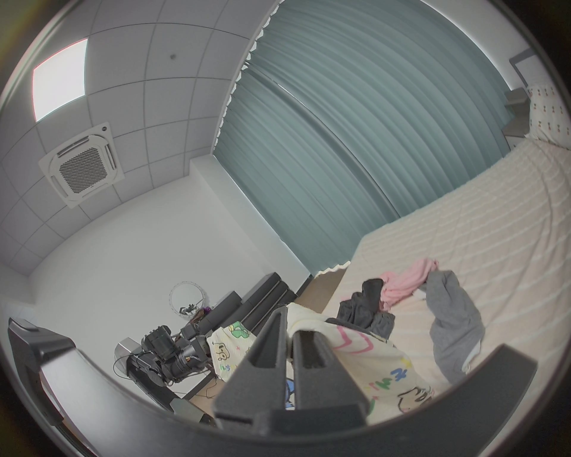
the spot at (x=263, y=183) compared to the spot at (x=235, y=316), nearer ... the spot at (x=235, y=316)
the spot at (x=160, y=200) compared to the spot at (x=401, y=264), nearer ... the spot at (x=401, y=264)
the spot at (x=363, y=106) compared to the spot at (x=187, y=198), nearer ... the spot at (x=363, y=106)
distance camera to the spot at (x=306, y=192) ... 184 centimeters
